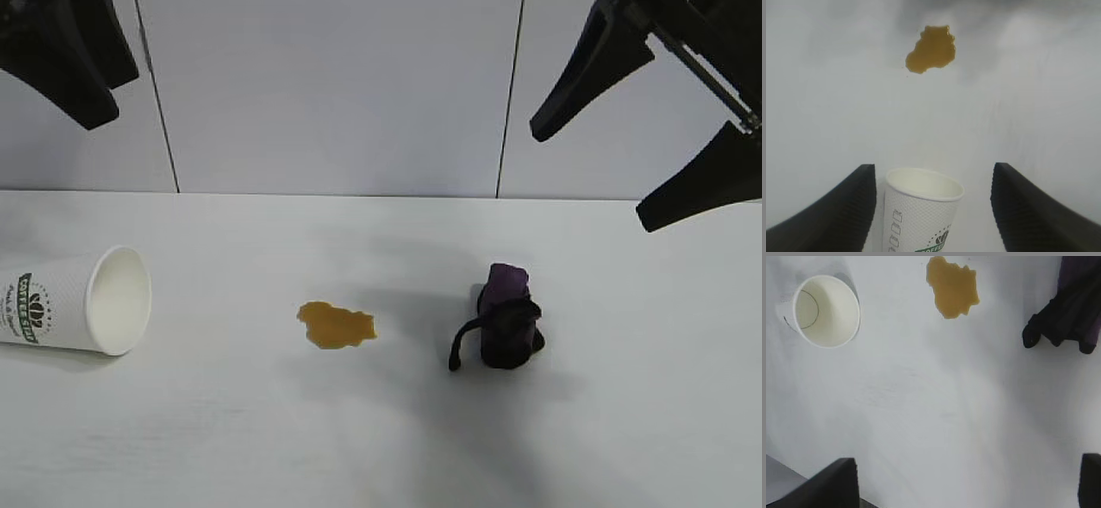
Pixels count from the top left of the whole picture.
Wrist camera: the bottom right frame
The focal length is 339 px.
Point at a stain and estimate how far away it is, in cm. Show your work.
Pixel: (953, 286)
Opposite edges: (949, 262), (956, 318)
Apparent size = sqrt((956 - 949)**2 + (318 - 262)**2) = 56 px
Actual size ~ 5.4 cm
Distance from the camera = focal length * actual size / apparent size = 339 * 5.4 / 56 = 32.7 cm
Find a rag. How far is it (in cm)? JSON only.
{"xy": [1086, 298], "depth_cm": 23.9}
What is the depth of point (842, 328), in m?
0.414
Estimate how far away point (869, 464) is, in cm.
47.4
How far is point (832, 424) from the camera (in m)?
0.512
